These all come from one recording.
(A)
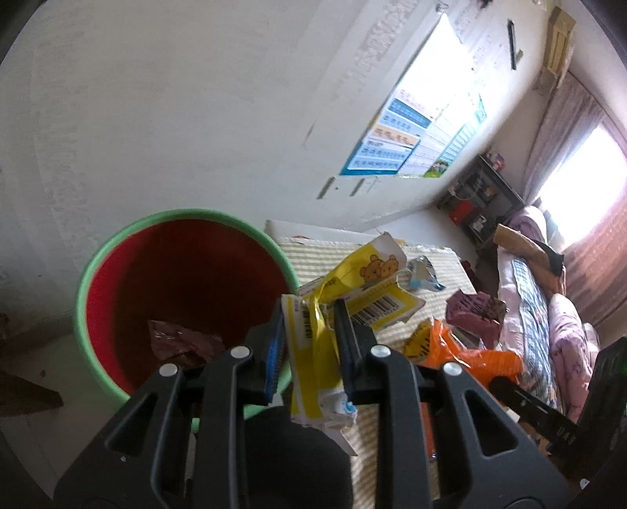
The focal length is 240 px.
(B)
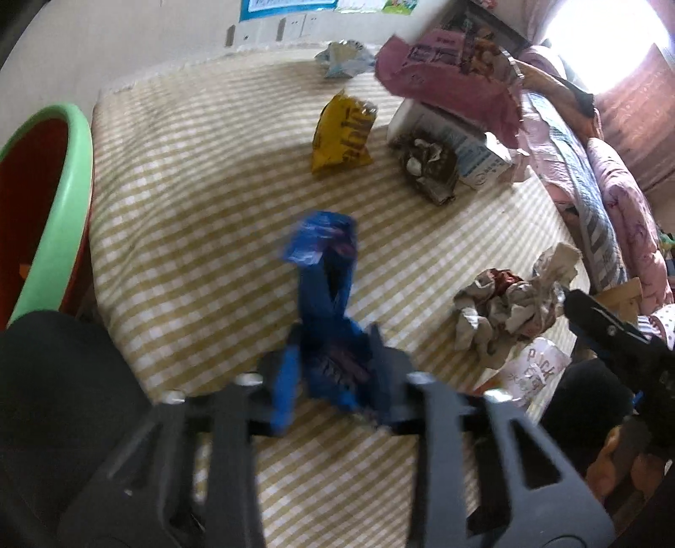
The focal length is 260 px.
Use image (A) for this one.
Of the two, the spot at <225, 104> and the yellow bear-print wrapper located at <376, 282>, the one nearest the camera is the yellow bear-print wrapper located at <376, 282>.
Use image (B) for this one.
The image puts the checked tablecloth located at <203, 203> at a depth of 14.1cm.
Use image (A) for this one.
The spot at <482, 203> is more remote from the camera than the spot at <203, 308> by 171.1cm.
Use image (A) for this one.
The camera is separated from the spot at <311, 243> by 36.6cm.
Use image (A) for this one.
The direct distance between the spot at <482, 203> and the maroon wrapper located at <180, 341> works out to 274.1cm.
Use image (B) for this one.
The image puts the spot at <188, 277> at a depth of 12.4cm.
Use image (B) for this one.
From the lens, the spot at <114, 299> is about 10.2cm away.
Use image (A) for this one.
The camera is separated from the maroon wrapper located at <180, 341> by 33.1cm.
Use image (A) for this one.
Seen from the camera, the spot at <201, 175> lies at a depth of 39.6cm.
